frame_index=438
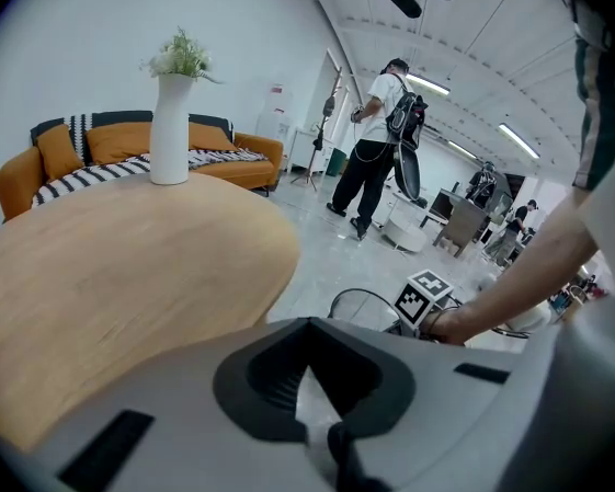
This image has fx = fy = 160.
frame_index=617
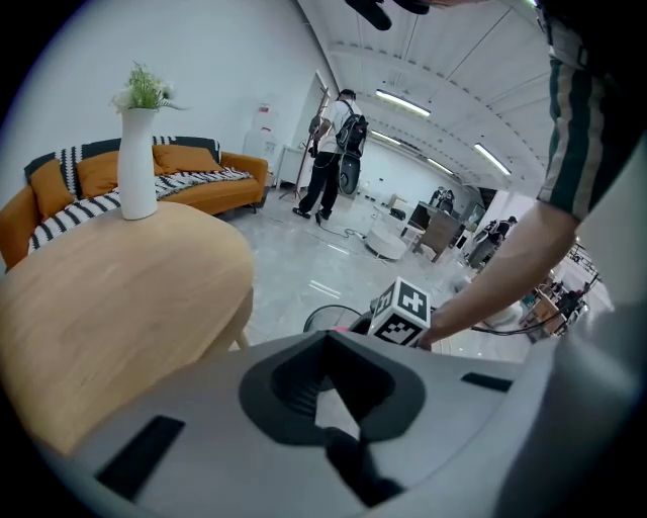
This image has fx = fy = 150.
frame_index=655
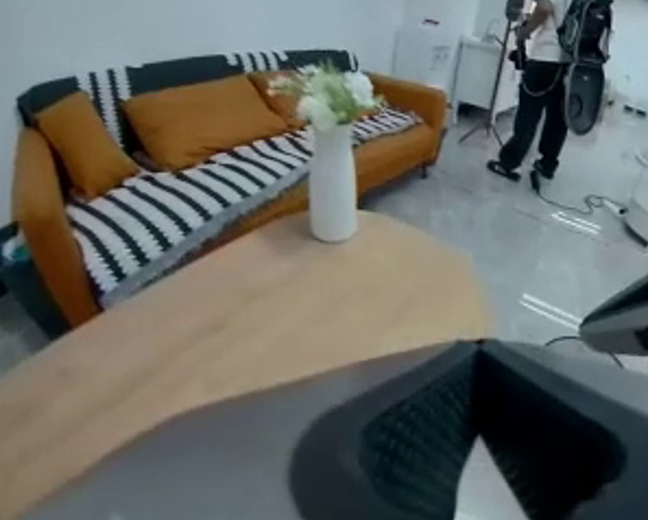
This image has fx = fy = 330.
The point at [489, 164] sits 1.896m from the camera.
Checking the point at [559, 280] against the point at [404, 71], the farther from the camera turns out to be the point at [404, 71].
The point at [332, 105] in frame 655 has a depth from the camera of 0.493m.
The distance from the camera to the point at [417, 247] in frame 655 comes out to 0.642m.
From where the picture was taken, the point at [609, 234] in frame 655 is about 1.265m away.
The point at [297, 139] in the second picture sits 2.430m from the camera.
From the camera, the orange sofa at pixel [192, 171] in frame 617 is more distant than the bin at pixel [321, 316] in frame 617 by 0.287m.
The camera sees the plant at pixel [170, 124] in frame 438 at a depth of 0.223m.
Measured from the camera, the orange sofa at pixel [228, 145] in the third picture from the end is 1.084m away.
